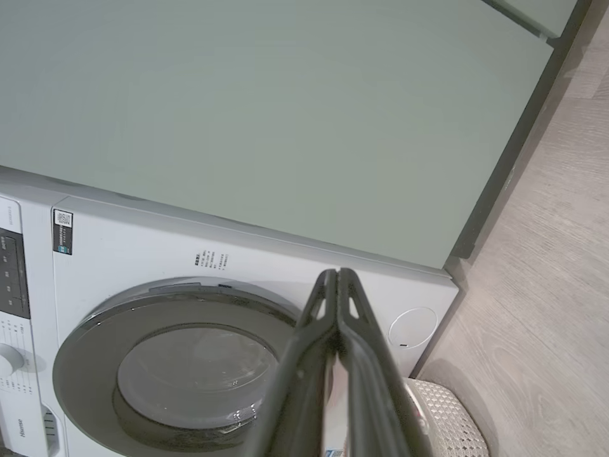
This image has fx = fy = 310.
**Need the camera-distance difference: the point at (x=422, y=404) minus the point at (x=595, y=284). [millimeters] Format: JSON**
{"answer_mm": 134}

**Give me the depth of the point at (x=33, y=402). [millimeters] Format: JSON**
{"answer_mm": 608}

**What's the camera's distance to the point at (x=283, y=157), in millimeters? Format: JSON**
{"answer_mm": 490}

